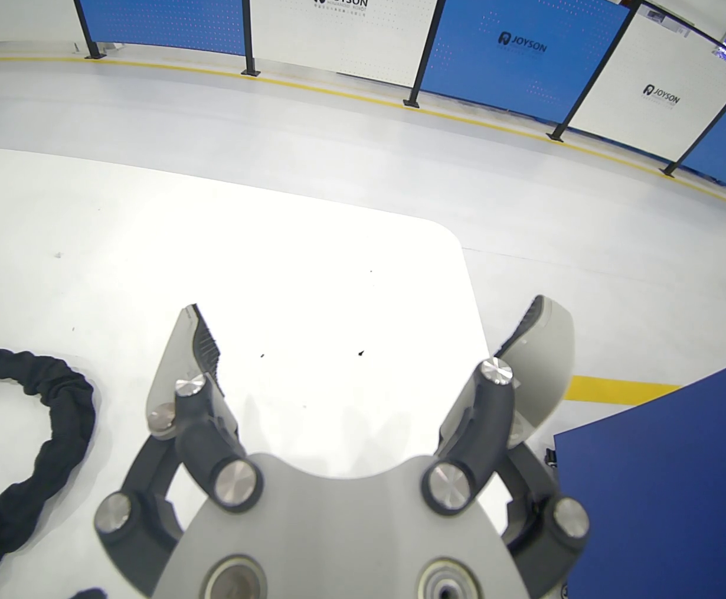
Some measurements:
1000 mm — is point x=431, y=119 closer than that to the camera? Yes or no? no
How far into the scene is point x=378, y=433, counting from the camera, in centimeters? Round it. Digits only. 24
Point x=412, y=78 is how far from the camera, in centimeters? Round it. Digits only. 228
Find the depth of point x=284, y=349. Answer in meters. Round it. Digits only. 0.27
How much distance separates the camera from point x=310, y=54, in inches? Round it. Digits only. 84
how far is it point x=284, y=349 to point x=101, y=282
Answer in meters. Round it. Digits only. 0.20
